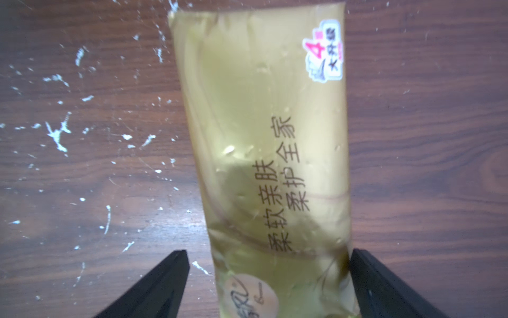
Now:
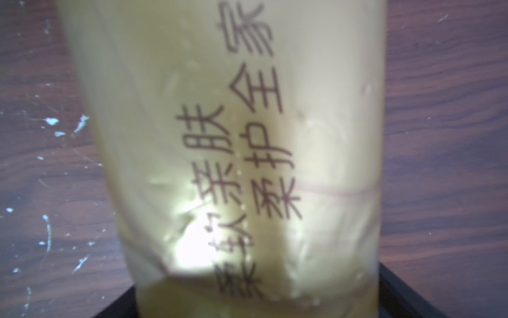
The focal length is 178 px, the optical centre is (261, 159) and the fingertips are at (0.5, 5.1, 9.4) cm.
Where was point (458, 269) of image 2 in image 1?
[420, 274]
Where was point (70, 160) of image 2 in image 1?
[135, 165]
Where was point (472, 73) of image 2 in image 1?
[427, 129]
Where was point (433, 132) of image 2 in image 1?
[399, 168]
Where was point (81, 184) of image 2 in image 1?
[140, 184]
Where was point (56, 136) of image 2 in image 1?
[128, 147]
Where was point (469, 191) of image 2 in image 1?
[427, 213]
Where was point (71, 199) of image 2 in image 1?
[130, 195]
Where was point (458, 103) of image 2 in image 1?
[418, 148]
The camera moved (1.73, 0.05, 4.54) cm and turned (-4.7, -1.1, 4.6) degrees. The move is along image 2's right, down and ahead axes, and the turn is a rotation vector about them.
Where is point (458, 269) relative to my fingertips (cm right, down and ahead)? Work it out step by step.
Same point in image 1: (420, 274)
Lens distortion: small
Without the rotation = (420, 274) rotated by (4.7, 1.1, -4.6) degrees = (427, 243)
Shift in x = 427 − 458 = -31 px
Pixels from centre = 427 − 261 = 166 px
Depth = (focal length × move right − pixels from centre × move ahead) ÷ shift = (178 × 1.73 − 166 × 4.54) ÷ (-31) = (307.94 − 753.64) ÷ (-31) = -445.7 ÷ (-31) = 14.4 cm
Right of the camera ≈ 16.1 cm
Down from the camera ≈ 8.3 cm
From the fingertips = (right, down, depth) − fingertips = (16.1, 8.3, 14.4) − (0.5, 5.1, 9.4) = (15.6, 3.2, 5.0) cm
Is that point where the fingertips would close? no
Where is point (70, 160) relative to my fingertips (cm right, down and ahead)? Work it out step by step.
Same point in image 1: (135, 165)
Lens distortion: small
Without the rotation = (135, 165) rotated by (4.7, 1.1, -4.6) degrees = (141, 160)
Shift in x = 141 − 70 = 71 px
Pixels from centre = 141 − 261 = -120 px
Depth = (focal length × move right − pixels from centre × move ahead) ÷ shift = (178 × 1.73 − (-120) × 4.54) ÷ 71 = (307.94 − (-544.8)) ÷ 71 = 852.74 ÷ 71 = 12.0 cm
Right of the camera = (x − centre x) × depth ÷ focal length = (70 − 261) × 12.0 ÷ 178 = -12.9 cm
Down from the camera = (y − centre y) × depth ÷ focal length = (160 − 159) × 12.0 ÷ 178 = 0.1 cm
From the fingertips = (right, down, depth) − fingertips = (-12.9, 0.1, 12.0) − (0.5, 5.1, 9.4) = (-13.4, -5.0, 2.6) cm
Is that point where the fingertips would close? no
